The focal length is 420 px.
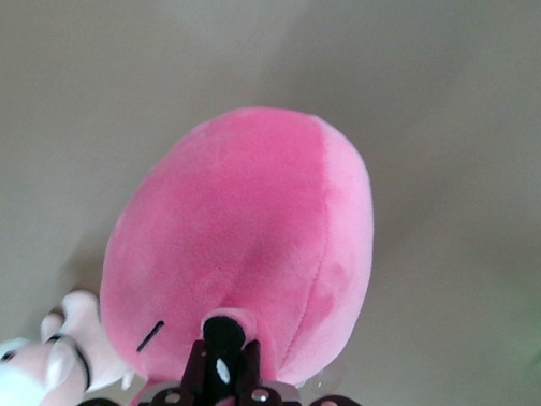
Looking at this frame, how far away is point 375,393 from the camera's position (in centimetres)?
60.5

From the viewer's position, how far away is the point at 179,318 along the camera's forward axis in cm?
15.6

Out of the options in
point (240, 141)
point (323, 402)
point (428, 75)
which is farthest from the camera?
point (428, 75)

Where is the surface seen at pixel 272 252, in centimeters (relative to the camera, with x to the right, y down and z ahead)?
(0.0, 1.9, 16.0)

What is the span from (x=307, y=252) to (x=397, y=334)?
459 mm

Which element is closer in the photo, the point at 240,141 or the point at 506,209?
the point at 240,141

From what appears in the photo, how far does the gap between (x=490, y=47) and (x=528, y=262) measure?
271 mm

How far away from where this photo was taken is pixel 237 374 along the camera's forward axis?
13.5cm

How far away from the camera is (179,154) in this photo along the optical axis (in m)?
0.180

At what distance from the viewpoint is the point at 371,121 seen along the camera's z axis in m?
0.446

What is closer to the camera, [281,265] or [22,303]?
[281,265]

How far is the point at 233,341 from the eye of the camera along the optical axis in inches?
5.29

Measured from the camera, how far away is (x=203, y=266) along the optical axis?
16.0 centimetres

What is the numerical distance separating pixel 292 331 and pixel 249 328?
22mm

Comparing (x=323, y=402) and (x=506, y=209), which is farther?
(x=506, y=209)

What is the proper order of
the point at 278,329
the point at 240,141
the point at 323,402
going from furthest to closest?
the point at 240,141
the point at 278,329
the point at 323,402

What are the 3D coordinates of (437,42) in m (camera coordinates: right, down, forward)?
(0.164, -0.158, 0.417)

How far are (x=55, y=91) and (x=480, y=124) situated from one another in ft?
1.468

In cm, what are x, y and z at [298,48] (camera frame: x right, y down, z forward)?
(2.8, -15.2, 41.4)

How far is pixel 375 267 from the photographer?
0.518 meters

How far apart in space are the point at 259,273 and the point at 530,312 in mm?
542

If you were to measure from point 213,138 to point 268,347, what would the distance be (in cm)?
9.0

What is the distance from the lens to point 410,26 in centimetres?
41.0
